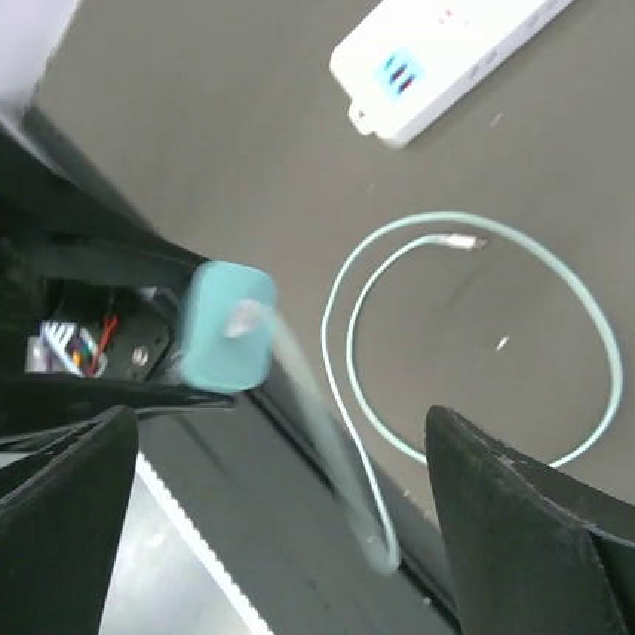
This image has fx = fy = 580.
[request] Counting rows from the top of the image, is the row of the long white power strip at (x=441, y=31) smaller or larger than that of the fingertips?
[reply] Smaller.
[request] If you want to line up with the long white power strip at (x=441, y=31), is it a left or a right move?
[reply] Right.
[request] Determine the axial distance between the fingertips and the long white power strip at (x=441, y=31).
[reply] 0.297 meters.
